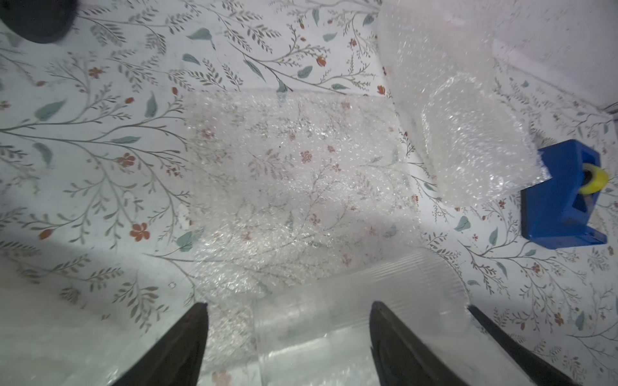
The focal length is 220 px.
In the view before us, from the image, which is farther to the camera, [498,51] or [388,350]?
[498,51]

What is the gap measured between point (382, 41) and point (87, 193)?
1.438ft

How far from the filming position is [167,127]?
0.253m

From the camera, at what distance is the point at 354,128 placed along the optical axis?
31.1 cm

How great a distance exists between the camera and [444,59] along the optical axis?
10.77 inches

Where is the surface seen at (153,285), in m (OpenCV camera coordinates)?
(-0.142, 0.088, 0.217)

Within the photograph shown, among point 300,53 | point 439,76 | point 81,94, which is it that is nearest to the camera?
point 81,94

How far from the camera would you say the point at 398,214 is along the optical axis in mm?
297

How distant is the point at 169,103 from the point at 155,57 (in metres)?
0.061

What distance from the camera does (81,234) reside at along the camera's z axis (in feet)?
0.696

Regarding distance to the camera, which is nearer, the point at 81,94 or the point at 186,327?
the point at 186,327

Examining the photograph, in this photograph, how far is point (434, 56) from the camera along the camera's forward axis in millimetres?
280

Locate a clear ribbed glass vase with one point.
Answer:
[334,321]

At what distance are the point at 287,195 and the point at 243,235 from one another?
0.227 feet

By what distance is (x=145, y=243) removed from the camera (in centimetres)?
22.3

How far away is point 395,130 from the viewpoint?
0.325 meters

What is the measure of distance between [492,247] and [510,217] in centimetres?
6.6

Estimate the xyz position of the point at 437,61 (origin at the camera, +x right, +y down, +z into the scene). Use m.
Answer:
(0.186, -0.157, 0.278)
